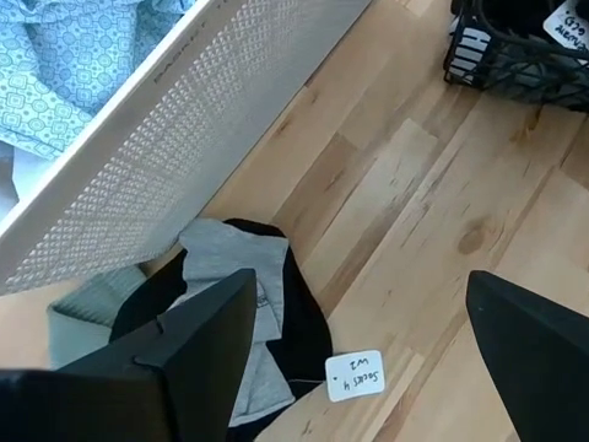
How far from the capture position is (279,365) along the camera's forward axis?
31.2cm

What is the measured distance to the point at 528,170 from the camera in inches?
13.63

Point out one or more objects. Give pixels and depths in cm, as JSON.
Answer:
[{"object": "light blue cloth", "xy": [15, 68], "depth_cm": 22.7}]

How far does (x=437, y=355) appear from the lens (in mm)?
330

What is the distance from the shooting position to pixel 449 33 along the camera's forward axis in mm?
362

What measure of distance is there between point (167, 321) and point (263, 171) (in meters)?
0.28

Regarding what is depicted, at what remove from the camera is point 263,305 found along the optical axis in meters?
0.31

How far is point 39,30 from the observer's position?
0.798 feet

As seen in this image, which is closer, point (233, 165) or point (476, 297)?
point (476, 297)

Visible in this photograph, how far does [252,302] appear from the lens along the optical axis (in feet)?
0.34

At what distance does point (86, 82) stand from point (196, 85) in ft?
0.38

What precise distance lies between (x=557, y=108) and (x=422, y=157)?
13.9cm

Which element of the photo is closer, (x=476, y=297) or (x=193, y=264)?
(x=476, y=297)

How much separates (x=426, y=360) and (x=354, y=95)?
0.794ft

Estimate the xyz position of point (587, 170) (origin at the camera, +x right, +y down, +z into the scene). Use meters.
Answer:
(0.270, -0.047, 0.344)

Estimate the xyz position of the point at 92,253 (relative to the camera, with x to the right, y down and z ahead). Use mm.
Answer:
(-101, 16, 207)

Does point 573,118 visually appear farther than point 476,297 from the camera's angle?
Yes

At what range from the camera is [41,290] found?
345mm
